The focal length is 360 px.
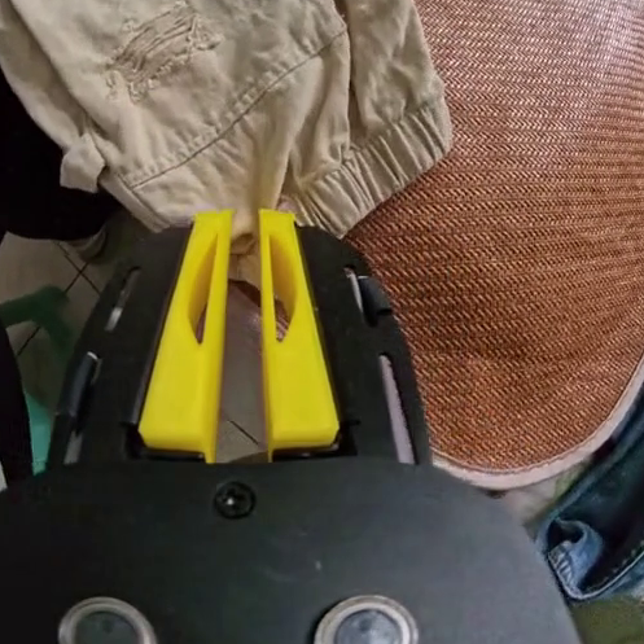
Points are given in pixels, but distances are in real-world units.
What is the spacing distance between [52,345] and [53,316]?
7.0cm

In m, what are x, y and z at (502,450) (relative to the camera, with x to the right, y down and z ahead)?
(0.109, 0.082, 0.210)

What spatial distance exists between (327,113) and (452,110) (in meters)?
0.08

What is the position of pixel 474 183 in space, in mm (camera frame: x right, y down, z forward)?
(85, -70, 181)

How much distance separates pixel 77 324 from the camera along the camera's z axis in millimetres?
644

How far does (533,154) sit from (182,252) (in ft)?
0.66

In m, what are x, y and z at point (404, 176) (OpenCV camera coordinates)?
(0.044, -0.071, 0.173)

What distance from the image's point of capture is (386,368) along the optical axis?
0.261 feet

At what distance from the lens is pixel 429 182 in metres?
0.18

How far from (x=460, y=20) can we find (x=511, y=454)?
268 mm

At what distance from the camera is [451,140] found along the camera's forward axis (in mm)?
174

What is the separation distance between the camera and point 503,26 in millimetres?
173

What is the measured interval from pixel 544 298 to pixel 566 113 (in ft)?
0.39

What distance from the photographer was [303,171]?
0.527 ft

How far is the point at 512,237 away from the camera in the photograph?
0.19 metres

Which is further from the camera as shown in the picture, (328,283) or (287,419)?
(328,283)

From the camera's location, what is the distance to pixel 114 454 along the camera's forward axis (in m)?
0.06

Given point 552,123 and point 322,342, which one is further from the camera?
point 552,123

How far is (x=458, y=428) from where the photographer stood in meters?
0.21

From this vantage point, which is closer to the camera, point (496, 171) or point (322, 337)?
point (322, 337)

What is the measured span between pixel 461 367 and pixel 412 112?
0.454 ft

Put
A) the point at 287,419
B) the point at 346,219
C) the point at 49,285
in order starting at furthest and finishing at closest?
1. the point at 49,285
2. the point at 346,219
3. the point at 287,419

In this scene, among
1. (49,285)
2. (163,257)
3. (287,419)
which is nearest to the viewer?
(287,419)
